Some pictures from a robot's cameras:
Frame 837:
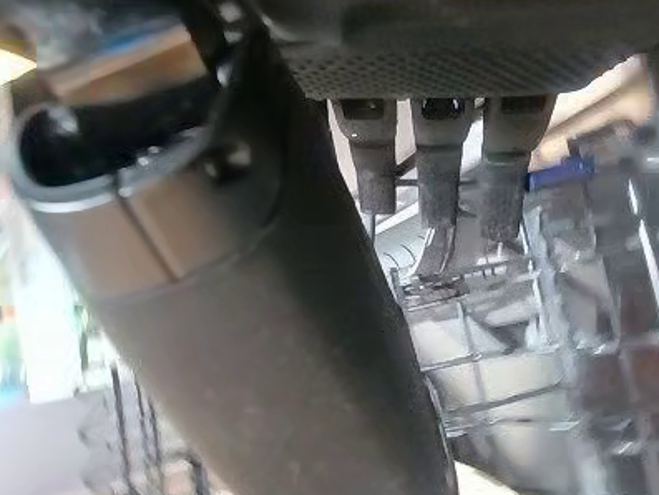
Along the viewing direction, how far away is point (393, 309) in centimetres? 6.9
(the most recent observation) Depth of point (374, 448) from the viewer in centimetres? 6.7
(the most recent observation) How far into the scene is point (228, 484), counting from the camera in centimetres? 7.1
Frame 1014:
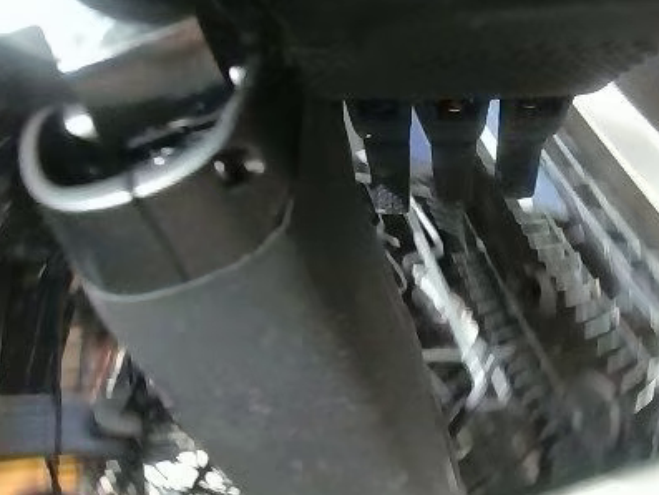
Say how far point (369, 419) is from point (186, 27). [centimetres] 5.2
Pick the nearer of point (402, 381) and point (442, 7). point (442, 7)
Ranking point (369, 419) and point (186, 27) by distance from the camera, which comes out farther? point (369, 419)
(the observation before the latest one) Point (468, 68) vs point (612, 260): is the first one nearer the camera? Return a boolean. true
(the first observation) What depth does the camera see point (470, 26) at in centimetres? 5.5
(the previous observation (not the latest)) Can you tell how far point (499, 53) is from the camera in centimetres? 6.1
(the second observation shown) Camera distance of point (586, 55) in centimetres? 5.9
